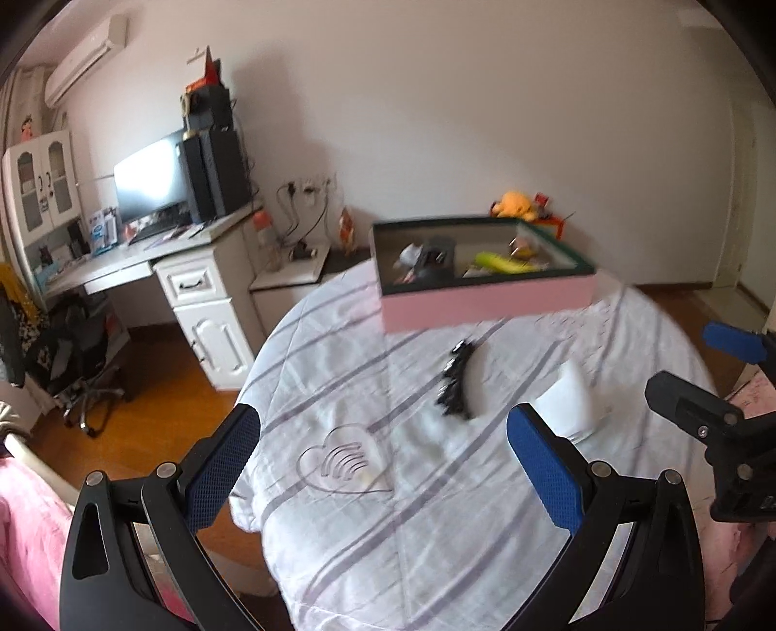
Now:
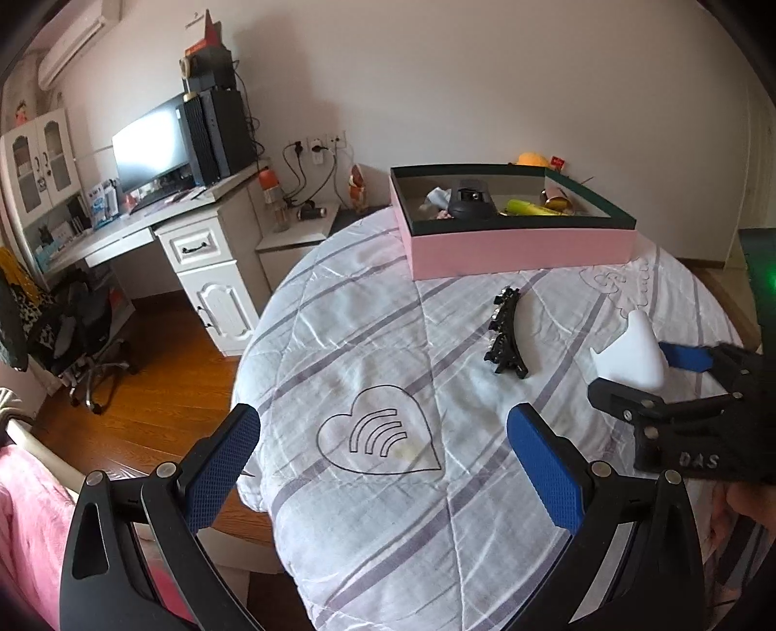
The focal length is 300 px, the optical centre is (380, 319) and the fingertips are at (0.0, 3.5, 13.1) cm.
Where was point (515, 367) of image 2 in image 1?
[462, 410]
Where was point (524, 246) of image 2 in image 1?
[485, 300]
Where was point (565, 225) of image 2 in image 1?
[523, 279]
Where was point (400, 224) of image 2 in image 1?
[377, 281]
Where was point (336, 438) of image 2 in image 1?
[312, 464]
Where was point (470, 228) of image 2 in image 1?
[434, 287]
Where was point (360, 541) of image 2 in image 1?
[327, 544]
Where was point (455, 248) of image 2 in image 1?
[421, 305]
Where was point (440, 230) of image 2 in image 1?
[407, 290]
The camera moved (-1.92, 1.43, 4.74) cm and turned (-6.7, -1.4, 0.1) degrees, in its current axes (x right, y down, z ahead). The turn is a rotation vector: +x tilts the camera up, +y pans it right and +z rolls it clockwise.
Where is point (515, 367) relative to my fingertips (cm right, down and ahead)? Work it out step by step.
In image 1: (462, 410)
Lens distortion: too large to triangulate
Estimated depth ≈ 18.3 cm
Right of the camera ≈ 9.0 cm
Down from the camera ≈ 3.2 cm
From the fingertips = (right, down, depth) − fingertips = (9.0, 3.2, 18.3) − (0.0, 3.5, 13.1) = (9.0, -0.3, 5.2) cm
If I closed now, would that point be between the fingertips? no
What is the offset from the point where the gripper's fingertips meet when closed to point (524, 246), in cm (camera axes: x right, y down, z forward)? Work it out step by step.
In image 1: (485, 300)
Lens distortion: too large to triangulate
Estimated depth ≈ 26.0 cm
Right of the camera ≈ 14.0 cm
Down from the camera ≈ -7.0 cm
From the fingertips = (right, down, depth) − fingertips = (14.0, -7.0, 26.0) − (0.0, 3.5, 13.1) = (14.0, -10.5, 12.9) cm
If I closed now, would that point be between the fingertips? no
